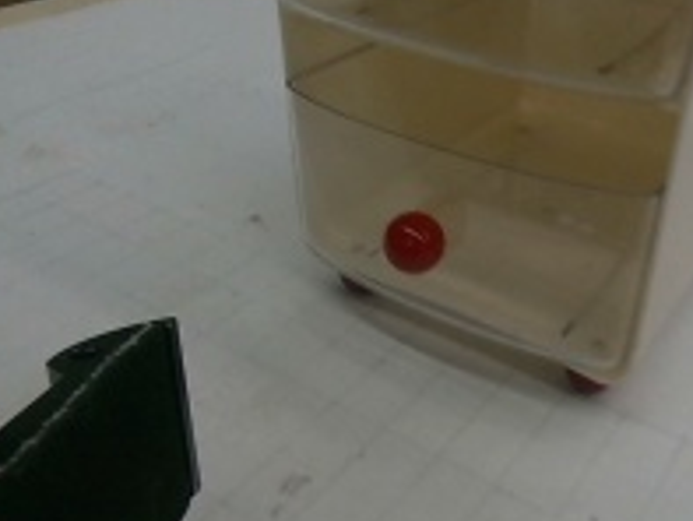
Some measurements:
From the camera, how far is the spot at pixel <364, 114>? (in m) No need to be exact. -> 0.22 metres
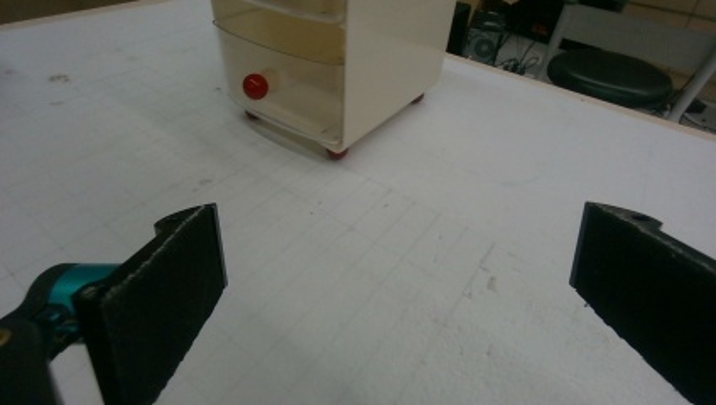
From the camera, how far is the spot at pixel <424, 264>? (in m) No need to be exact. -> 0.21 metres
